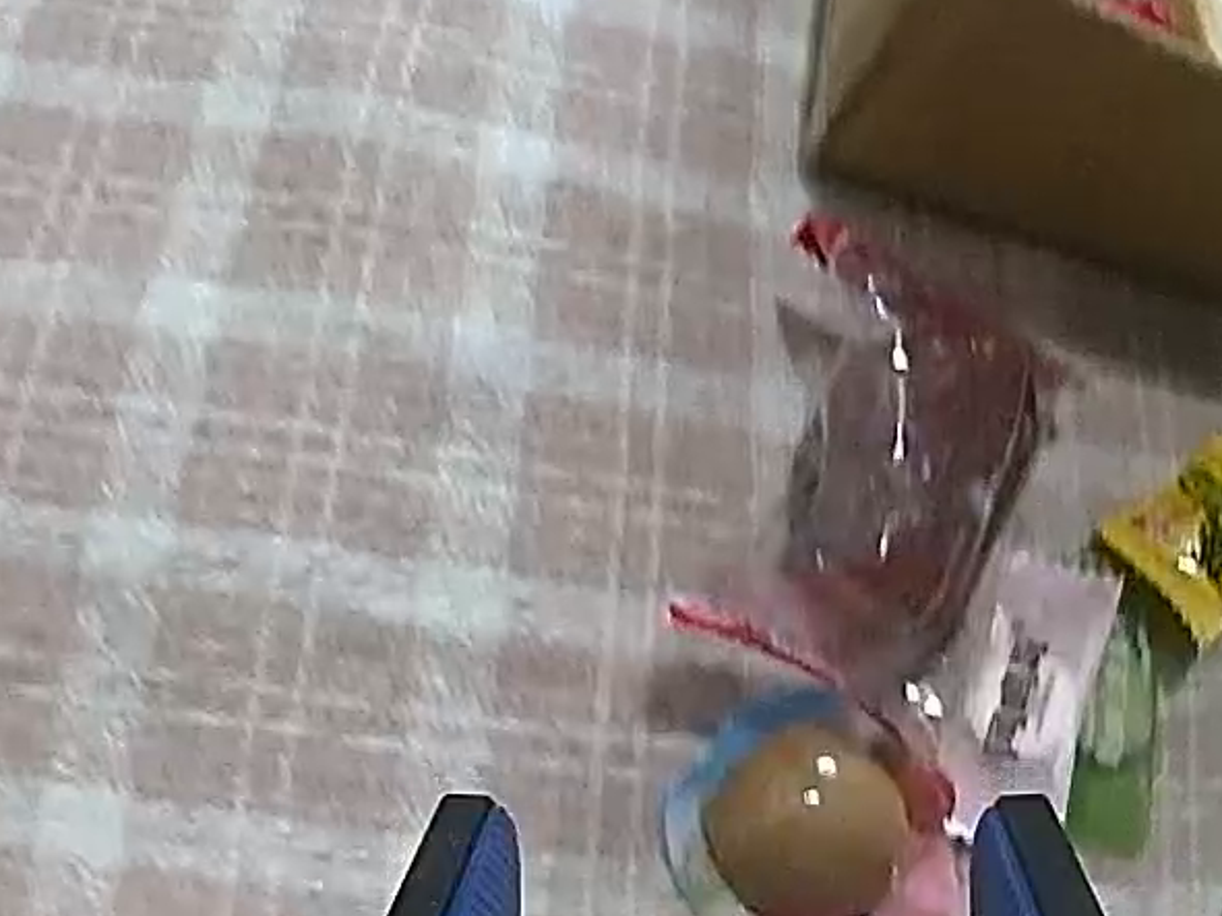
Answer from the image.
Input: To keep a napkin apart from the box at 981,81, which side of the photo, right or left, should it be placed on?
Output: Left
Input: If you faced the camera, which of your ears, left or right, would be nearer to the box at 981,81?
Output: Left
